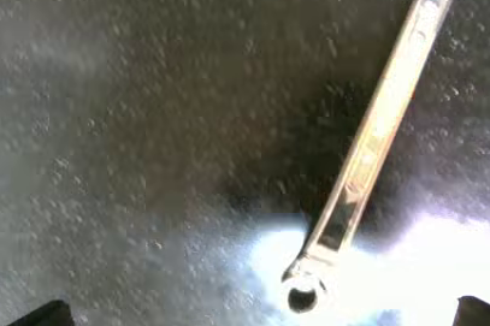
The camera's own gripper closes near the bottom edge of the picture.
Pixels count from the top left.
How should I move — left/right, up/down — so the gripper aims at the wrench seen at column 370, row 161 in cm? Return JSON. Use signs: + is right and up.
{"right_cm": 4, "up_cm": 1}
